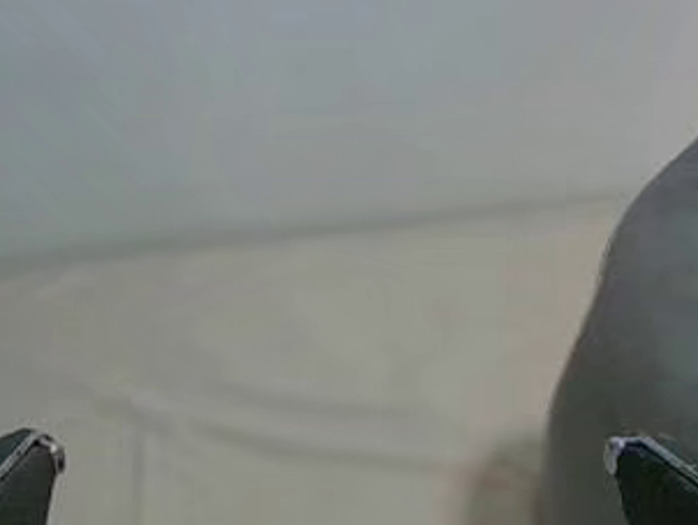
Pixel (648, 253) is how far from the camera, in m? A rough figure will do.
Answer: 0.44
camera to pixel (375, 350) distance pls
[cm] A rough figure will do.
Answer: 81
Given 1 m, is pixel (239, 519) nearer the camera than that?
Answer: yes
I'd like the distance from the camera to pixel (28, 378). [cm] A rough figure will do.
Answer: 83
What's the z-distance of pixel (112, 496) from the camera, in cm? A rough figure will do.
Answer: 69
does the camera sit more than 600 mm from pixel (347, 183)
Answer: yes
